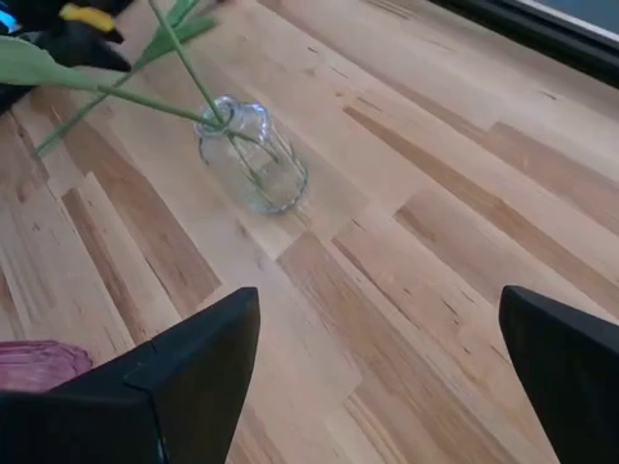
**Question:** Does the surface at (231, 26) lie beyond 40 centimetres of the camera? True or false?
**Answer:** true

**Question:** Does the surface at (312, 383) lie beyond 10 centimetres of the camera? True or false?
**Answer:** true

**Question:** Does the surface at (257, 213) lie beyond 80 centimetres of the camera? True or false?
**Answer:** false

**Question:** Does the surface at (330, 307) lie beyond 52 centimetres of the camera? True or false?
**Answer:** false

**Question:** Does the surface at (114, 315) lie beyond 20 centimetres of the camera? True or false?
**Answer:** true

